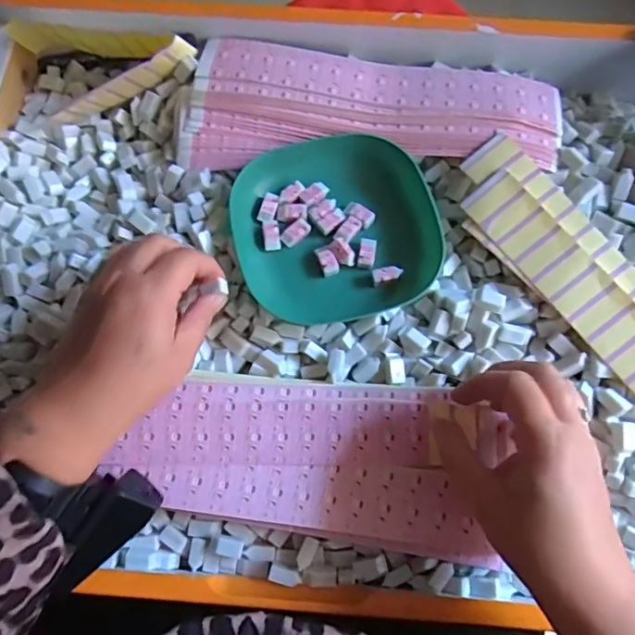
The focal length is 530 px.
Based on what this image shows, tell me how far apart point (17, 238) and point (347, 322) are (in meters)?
0.237

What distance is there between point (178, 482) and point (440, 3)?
492mm

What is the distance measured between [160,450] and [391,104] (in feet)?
0.948

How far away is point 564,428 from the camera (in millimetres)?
269

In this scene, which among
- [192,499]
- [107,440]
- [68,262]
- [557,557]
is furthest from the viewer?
[68,262]

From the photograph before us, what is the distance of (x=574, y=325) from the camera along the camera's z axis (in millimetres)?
344

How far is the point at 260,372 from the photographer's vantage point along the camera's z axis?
0.360 meters

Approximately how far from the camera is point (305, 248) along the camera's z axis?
380 millimetres

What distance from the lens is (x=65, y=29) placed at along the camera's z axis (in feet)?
1.237

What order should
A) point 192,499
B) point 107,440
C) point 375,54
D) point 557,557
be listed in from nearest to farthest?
1. point 557,557
2. point 107,440
3. point 192,499
4. point 375,54

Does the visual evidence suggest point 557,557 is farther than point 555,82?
No

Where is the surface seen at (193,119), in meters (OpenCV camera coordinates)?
(-0.091, -0.145, 0.386)

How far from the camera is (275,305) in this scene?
0.367 meters

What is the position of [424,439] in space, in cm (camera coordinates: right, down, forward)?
(6.8, 7.7, 33.5)

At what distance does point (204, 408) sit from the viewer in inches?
13.34

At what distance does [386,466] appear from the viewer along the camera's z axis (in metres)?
0.334

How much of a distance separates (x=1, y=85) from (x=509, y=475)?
44.1 centimetres

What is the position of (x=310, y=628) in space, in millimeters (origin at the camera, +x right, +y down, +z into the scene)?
(-4, 176, 298)

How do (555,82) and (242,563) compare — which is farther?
(555,82)

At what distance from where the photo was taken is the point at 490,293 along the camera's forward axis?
0.351m

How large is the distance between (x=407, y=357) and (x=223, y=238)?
0.154 m

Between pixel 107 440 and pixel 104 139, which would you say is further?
pixel 104 139

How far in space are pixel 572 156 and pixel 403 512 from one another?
27.1 cm
